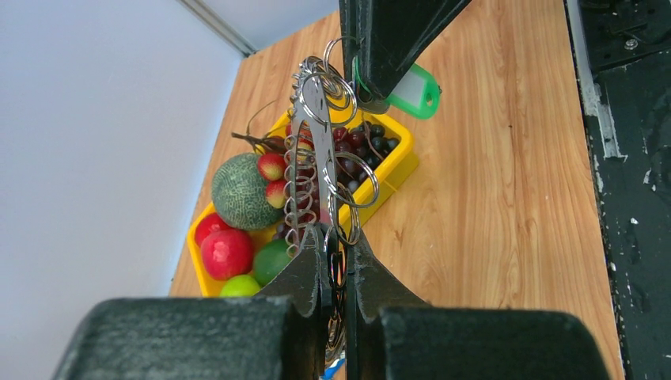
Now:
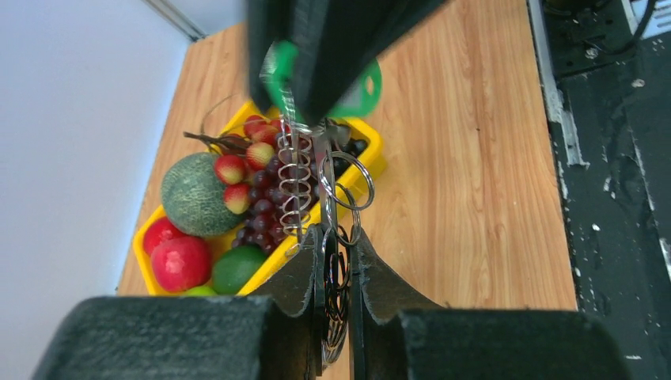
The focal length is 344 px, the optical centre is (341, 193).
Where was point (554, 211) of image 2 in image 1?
[588, 205]
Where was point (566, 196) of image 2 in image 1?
[602, 190]
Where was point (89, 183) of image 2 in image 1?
[152, 183]
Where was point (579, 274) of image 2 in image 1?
[615, 269]
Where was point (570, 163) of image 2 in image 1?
[606, 156]
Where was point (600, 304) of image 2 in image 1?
[638, 300]
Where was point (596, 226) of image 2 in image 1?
[634, 220]
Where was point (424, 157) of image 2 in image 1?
[456, 155]
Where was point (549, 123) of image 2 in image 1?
[585, 117]
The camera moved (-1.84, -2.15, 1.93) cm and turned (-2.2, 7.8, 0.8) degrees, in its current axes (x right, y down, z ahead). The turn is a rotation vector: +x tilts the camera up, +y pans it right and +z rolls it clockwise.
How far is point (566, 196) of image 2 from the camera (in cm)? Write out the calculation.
Match in image 1: (602, 190)
Lens distortion: small
Without the rotation = (602, 190) rotated by (2.2, -7.8, -0.8) degrees = (535, 175)
Disparity in x = 535 - 566 = -31 px
Pixels from centre = 535 - 341 = 194 px
Depth = (focal length * move right - pixels from centre * move ahead) / disparity = (344 * (-1.84) - 194 * 1.93) / (-31) = (-632.96 - 374.42) / (-31) = -1007.38 / (-31) = 32.5 cm
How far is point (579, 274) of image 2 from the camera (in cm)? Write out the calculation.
Match in image 1: (615, 269)
Lens distortion: small
Without the rotation = (615, 269) rotated by (2.2, -7.8, -0.8) degrees = (545, 246)
Disparity in x = 545 - 579 = -34 px
Pixels from centre = 545 - 341 = 204 px
Depth = (focal length * move right - pixels from centre * move ahead) / disparity = (344 * (-1.84) - 204 * 1.93) / (-34) = (-632.96 - 393.72) / (-34) = -1026.68 / (-34) = 30.2 cm
